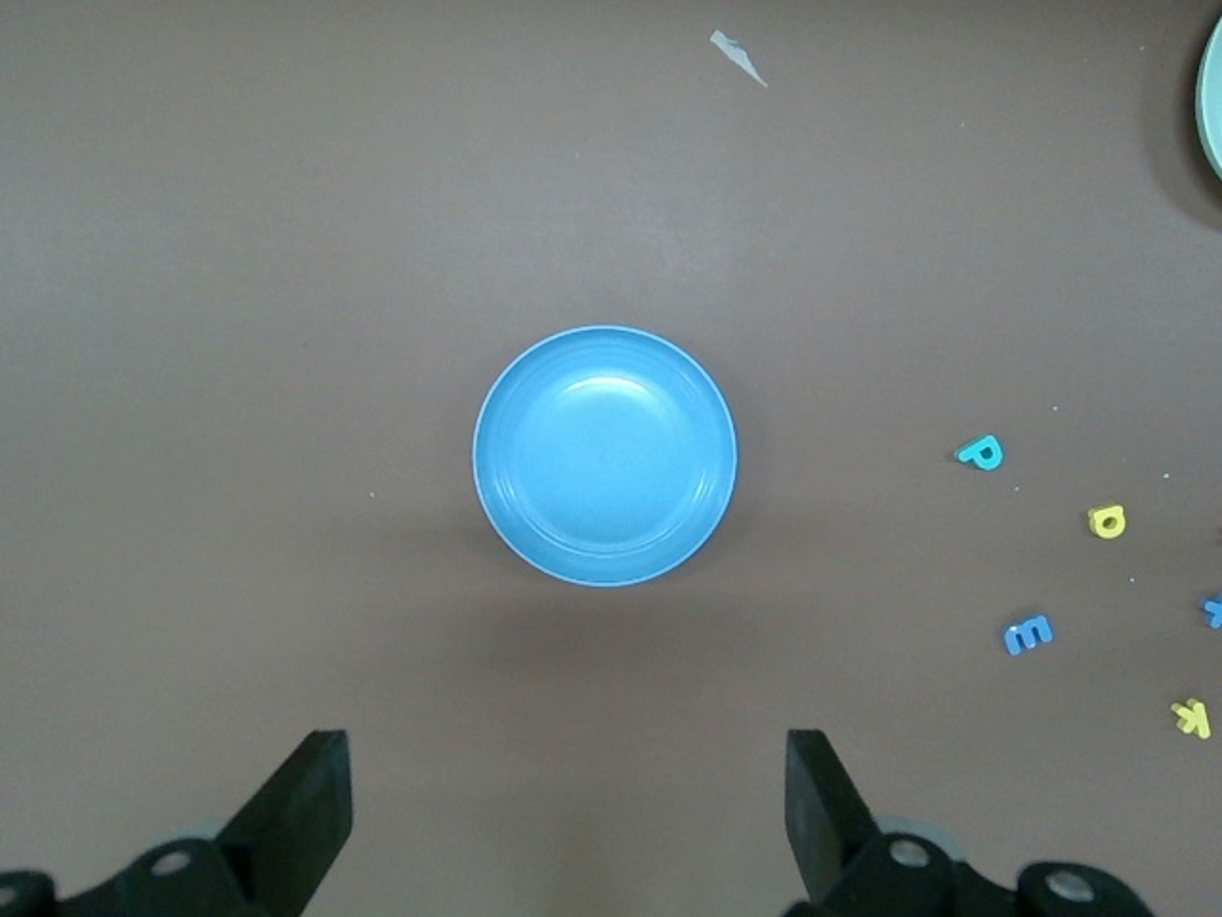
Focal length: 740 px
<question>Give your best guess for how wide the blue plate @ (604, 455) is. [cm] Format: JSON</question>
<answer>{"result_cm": 19.8}</answer>
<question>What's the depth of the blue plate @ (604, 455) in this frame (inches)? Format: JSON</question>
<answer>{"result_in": 22.6}</answer>
